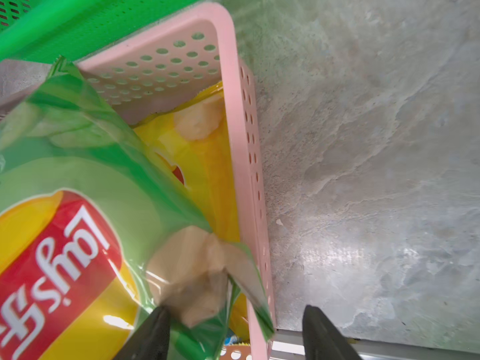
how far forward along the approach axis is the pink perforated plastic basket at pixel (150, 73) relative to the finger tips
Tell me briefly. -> Looks like 5.2 inches.
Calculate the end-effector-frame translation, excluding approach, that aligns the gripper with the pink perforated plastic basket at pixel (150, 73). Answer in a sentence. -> Jog 2.7 inches left and 3.3 inches up.
